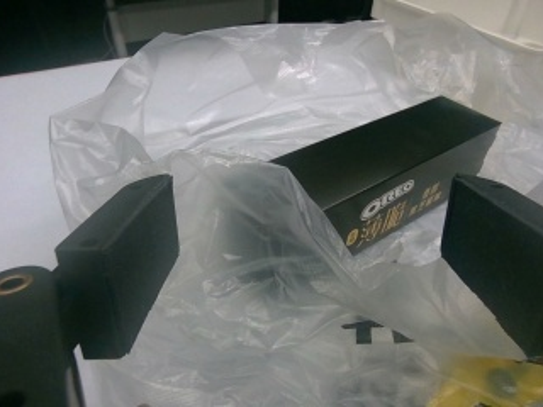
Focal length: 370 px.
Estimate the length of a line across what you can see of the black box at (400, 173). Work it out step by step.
Actual size ≈ 6.6 cm
Edges: (374, 121), (420, 213)
Size in the image = sqrt((420 - 374)^2 + (213 - 121)^2) = 103 px
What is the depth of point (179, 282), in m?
0.149
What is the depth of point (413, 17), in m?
0.367
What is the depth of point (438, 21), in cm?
29.1
